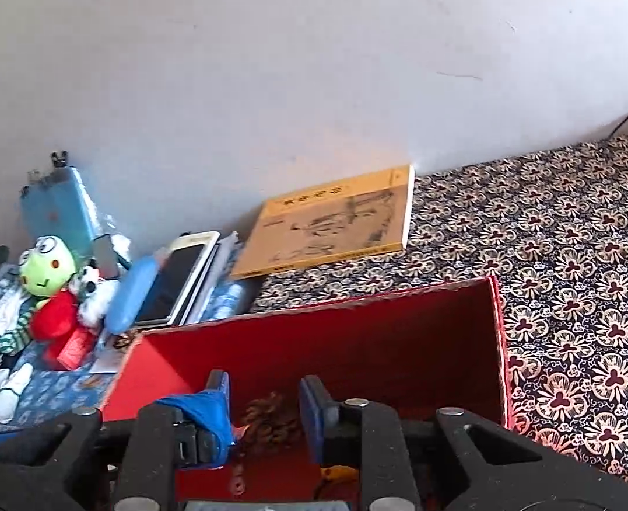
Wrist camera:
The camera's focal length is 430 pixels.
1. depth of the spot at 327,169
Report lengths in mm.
The spot at 327,169 sits about 658 mm away.
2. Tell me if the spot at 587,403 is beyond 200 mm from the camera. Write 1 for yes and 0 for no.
1
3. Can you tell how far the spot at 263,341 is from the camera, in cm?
The depth is 31.7 cm.
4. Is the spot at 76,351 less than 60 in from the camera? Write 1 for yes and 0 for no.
1
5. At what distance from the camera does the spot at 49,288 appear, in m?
About 0.724 m.
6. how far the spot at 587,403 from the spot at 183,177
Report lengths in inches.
roughly 27.0 in
